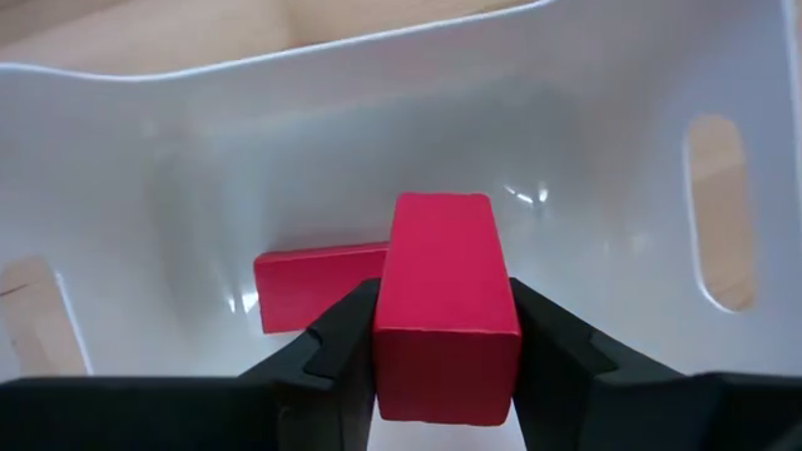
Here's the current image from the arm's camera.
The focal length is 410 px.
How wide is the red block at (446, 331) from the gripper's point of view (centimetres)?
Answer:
2.8 cm wide.
